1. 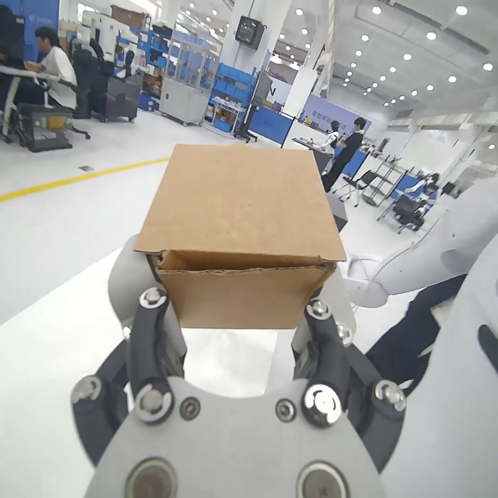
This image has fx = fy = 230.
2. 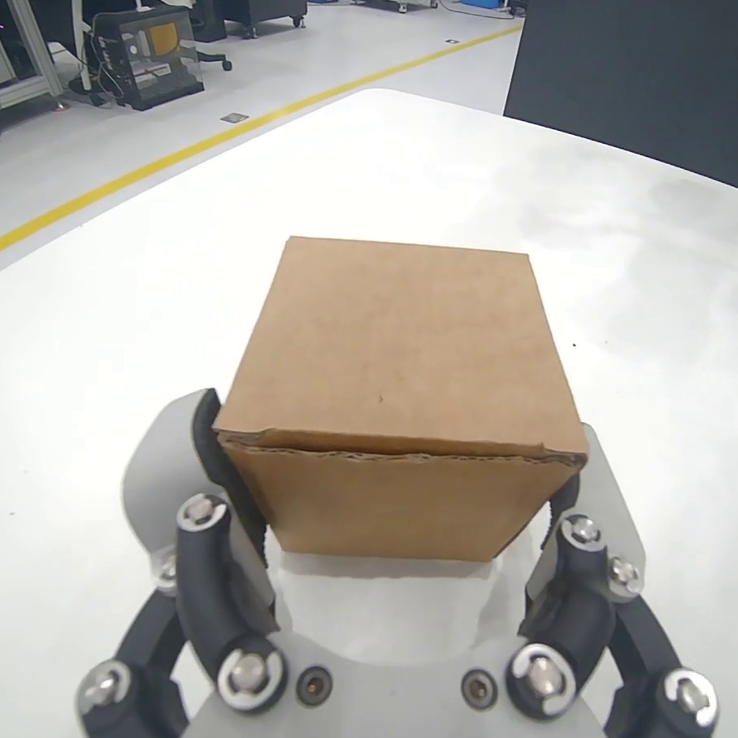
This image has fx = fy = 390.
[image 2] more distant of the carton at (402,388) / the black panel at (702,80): The black panel.
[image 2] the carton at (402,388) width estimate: 0.084 meters.
